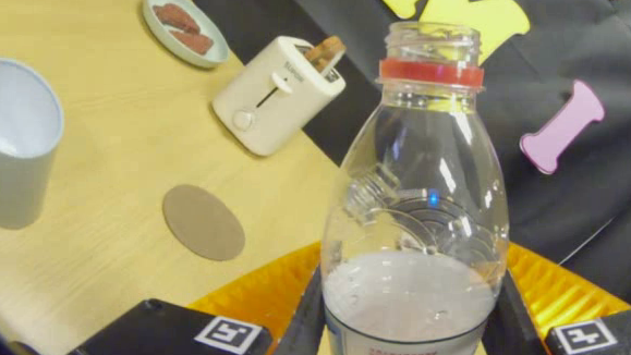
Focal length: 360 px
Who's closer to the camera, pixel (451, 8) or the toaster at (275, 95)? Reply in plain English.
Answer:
The toaster at (275, 95), by the look of it.
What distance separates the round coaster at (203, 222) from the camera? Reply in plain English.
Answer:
The round coaster at (203, 222) sits about 335 mm away.
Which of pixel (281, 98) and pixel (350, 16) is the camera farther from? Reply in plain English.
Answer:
Probably pixel (350, 16).
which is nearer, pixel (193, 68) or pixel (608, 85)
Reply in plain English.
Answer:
Pixel (193, 68) is closer to the camera.
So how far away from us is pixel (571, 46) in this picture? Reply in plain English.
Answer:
I'd estimate 682 mm.
